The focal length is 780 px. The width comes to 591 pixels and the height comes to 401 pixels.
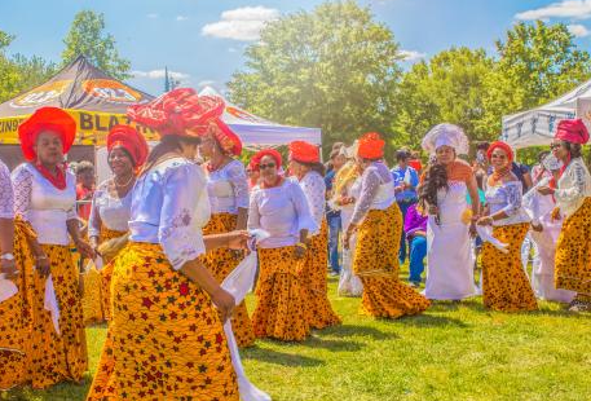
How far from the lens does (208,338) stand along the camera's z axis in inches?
143

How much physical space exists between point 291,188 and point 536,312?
354 centimetres

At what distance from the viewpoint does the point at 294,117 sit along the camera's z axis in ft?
147

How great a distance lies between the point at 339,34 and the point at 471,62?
19.4 m

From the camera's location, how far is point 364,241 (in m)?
9.19

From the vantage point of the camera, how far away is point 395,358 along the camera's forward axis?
697cm

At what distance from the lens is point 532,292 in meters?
9.33

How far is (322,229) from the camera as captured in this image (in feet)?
30.8

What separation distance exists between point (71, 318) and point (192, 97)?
3.10m

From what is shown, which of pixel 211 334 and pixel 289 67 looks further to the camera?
pixel 289 67

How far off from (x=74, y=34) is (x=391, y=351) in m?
52.5

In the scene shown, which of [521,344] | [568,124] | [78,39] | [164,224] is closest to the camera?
[164,224]

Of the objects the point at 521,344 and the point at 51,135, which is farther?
the point at 521,344

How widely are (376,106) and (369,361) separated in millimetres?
39196

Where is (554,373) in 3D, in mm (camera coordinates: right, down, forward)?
(2107, 1408, 6365)

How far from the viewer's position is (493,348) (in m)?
7.31

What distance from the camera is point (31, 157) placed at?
5.89 metres

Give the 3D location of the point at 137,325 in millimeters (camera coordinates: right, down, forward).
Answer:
(-739, 585, 3619)

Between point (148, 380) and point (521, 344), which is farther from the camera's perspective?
point (521, 344)

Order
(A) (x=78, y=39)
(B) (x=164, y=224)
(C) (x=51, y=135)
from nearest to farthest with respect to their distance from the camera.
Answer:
(B) (x=164, y=224) → (C) (x=51, y=135) → (A) (x=78, y=39)

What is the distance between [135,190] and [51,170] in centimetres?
252

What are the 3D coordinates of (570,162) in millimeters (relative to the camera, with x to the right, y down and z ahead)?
(3145, -435, 8941)

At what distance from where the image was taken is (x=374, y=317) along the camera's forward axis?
29.9ft
